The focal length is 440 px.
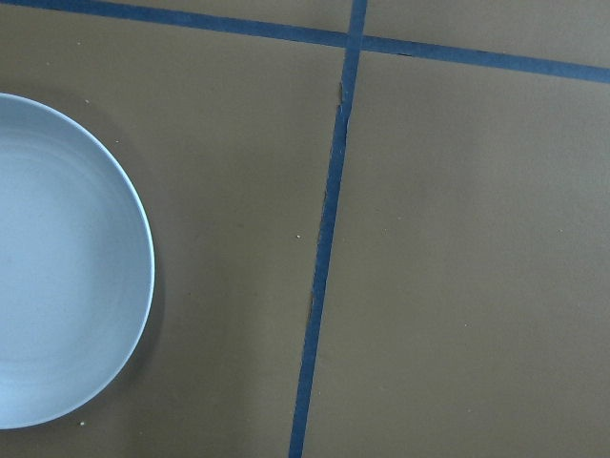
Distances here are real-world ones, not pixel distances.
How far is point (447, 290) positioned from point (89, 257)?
0.256 meters

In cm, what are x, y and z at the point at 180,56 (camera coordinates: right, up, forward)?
(-8.6, 11.8, 30.5)

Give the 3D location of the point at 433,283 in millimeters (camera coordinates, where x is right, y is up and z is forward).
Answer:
(92, -41, 318)

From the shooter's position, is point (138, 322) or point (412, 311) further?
point (412, 311)

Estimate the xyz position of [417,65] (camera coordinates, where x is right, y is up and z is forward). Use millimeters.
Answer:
(78, 113, 306)

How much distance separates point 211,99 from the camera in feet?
1.007

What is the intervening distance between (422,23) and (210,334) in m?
0.266

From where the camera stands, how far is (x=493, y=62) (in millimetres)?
305

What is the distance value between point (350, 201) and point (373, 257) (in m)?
0.043

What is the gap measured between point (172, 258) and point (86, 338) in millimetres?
82

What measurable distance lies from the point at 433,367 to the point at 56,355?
0.270 meters

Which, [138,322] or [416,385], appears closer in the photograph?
[138,322]

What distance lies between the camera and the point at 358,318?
1.048 ft

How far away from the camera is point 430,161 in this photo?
1.019 feet

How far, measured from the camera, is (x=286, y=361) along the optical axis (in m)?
0.322

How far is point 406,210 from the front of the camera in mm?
313

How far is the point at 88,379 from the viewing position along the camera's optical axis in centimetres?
30.2

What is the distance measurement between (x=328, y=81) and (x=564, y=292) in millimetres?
228

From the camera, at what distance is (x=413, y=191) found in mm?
312

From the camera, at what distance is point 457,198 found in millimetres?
313
